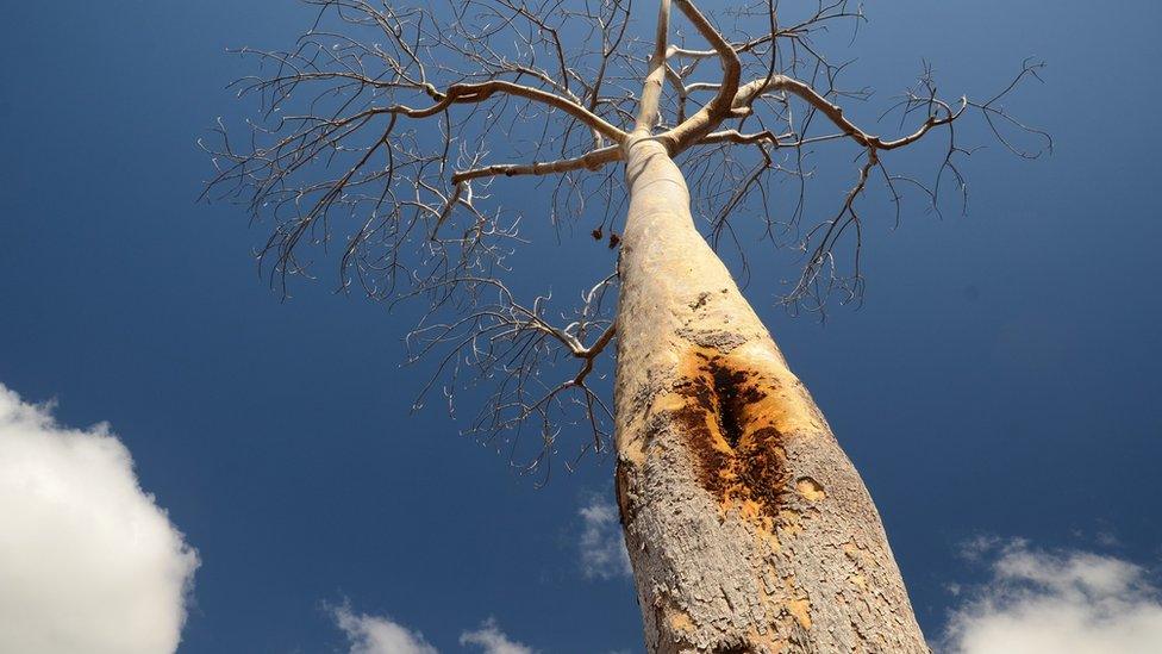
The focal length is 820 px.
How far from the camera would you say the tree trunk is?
Approximately 2.9 meters
